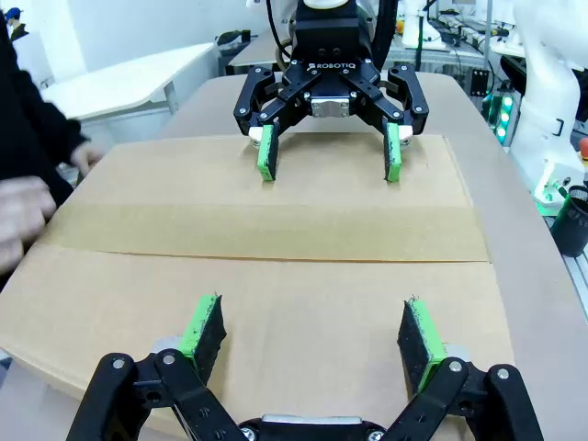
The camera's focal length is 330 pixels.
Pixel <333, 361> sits 14.8 centimetres from the camera.
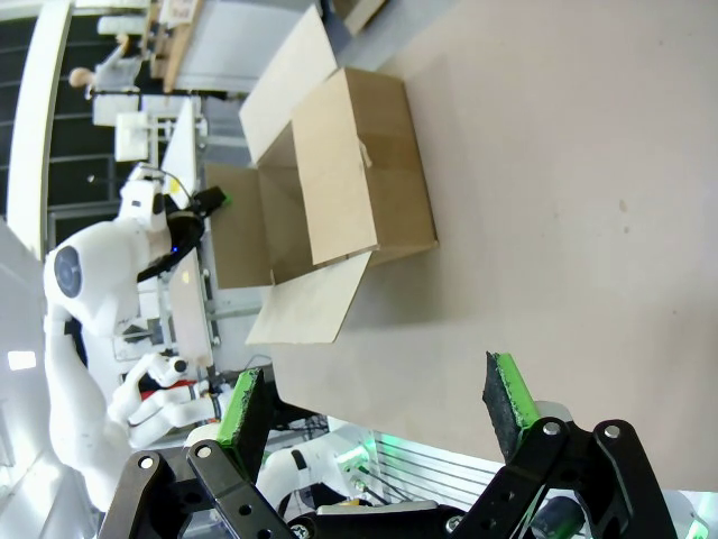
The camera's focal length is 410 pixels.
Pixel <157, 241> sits 51.3 centimetres from the camera.
